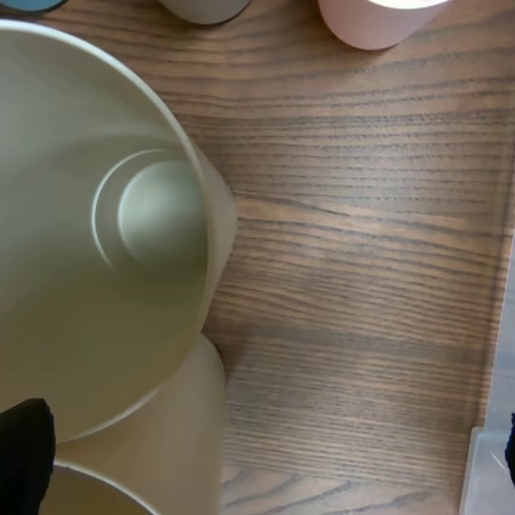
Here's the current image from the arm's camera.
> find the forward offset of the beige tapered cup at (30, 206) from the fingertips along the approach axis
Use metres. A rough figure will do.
Roughly 0.10 metres
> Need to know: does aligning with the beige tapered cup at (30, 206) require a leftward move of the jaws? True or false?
True
